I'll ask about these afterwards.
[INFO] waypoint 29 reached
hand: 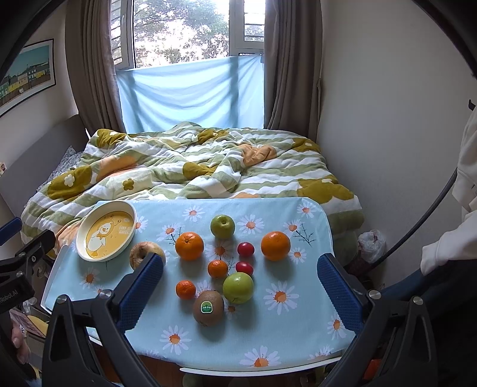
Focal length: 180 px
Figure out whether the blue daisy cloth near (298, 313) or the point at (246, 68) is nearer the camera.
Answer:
the blue daisy cloth near (298, 313)
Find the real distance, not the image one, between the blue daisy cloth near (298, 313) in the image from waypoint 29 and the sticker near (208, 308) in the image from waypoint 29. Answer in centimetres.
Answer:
15.7 centimeters
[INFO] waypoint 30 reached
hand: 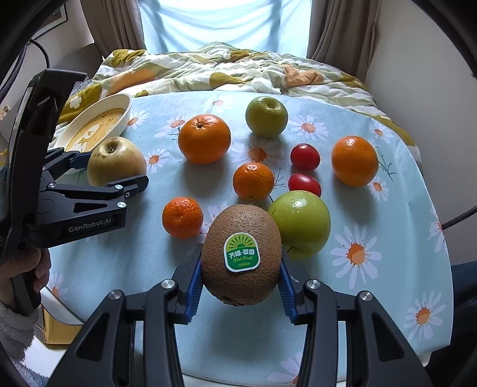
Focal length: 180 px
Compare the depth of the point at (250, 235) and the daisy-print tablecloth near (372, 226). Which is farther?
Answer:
the daisy-print tablecloth near (372, 226)
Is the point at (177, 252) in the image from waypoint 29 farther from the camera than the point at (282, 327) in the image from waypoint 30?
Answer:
yes
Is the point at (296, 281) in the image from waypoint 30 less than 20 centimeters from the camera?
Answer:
yes
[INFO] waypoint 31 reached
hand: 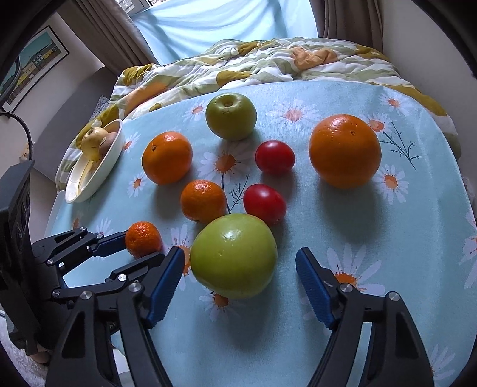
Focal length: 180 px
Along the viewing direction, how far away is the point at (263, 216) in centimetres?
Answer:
12.4 centimeters
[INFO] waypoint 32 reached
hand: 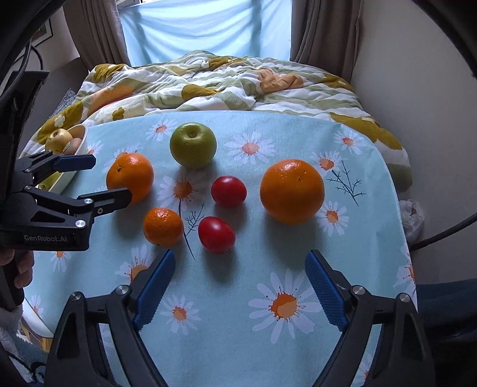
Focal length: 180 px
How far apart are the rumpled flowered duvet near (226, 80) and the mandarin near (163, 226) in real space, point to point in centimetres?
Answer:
78.1 centimeters
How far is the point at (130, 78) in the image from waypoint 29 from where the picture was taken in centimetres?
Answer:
112.1 centimeters
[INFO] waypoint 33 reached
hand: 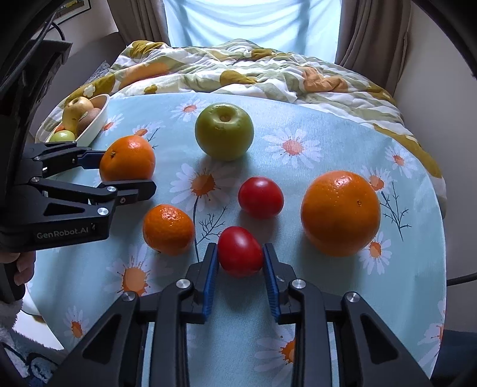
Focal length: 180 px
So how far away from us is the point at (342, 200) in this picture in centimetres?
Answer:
9.5 centimeters
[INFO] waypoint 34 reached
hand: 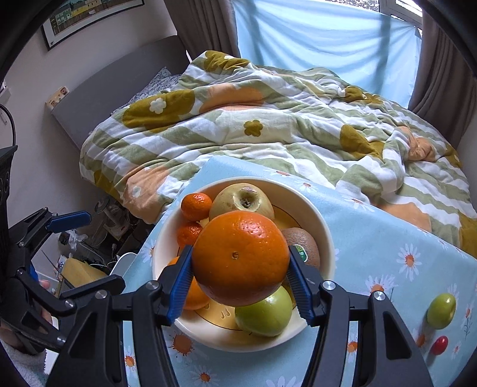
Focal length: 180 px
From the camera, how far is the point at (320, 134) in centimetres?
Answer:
53.0 centimeters
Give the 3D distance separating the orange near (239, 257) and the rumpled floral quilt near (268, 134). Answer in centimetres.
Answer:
55.8 centimeters
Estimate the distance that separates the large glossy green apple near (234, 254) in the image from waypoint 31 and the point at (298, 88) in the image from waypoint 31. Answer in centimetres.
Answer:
23.6 centimeters
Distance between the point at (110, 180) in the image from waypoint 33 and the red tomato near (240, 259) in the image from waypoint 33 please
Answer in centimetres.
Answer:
12.5 centimeters
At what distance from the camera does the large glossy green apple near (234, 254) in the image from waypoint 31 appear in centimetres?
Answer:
9.0 centimeters
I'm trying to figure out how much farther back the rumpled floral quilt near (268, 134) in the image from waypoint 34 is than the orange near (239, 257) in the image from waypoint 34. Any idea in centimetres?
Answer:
48.5 centimeters
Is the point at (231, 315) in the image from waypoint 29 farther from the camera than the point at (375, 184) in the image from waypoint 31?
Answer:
yes
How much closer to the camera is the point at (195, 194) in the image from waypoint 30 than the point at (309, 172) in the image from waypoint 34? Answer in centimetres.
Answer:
26.1 centimeters
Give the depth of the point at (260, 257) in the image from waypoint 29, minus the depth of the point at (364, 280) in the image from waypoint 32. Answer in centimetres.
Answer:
22.4 centimeters
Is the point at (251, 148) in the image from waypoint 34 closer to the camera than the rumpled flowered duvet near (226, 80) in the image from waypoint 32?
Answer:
yes
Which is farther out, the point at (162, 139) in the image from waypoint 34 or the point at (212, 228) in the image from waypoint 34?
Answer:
the point at (162, 139) in the image from waypoint 34
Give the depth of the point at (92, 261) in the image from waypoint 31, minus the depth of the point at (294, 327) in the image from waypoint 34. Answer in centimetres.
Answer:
5.9 centimeters
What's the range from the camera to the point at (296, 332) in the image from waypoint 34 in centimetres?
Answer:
12.9 centimeters
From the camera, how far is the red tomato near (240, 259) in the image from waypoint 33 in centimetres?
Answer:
10.5 centimeters
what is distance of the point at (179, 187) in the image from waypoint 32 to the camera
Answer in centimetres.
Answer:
19.7 centimeters
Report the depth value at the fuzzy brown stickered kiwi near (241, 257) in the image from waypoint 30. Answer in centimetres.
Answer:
9.0 centimeters
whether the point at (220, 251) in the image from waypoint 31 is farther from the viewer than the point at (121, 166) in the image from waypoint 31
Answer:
no
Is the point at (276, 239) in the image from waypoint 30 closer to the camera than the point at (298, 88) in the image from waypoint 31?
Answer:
yes
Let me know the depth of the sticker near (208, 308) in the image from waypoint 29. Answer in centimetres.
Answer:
25.2 centimeters
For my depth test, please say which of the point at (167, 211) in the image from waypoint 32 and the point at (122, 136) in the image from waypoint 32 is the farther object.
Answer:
the point at (122, 136) in the image from waypoint 32
